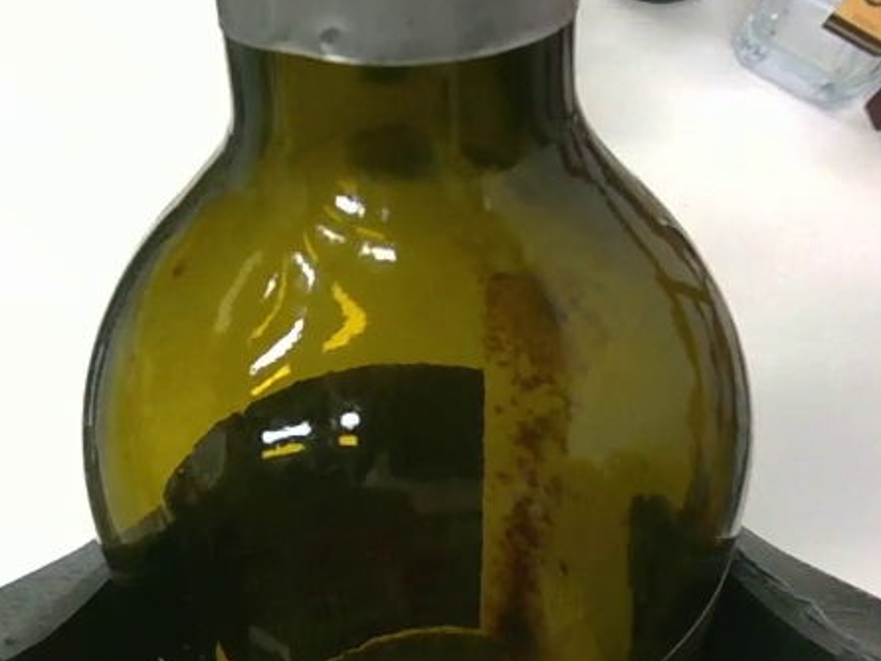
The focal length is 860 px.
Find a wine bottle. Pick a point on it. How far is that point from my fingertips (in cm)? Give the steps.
Where the fingertips would meet: pixel (432, 501), depth: about 15.0 cm
Wine bottle: pixel (418, 400), depth: about 7.2 cm
Forward = object depth - fingertip depth = 7.2 - 15.0 = -7.8 cm
Right of the fingertips: about 0.0 cm
Down from the fingertips: about -1.7 cm
Total distance = sqrt(forward^2 + right^2 + down^2) = sqrt((-7.8)^2 + 0.0^2 + (-1.7)^2) = 8.0 cm
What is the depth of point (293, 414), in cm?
7.3
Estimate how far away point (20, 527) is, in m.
0.29
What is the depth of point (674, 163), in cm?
37.2
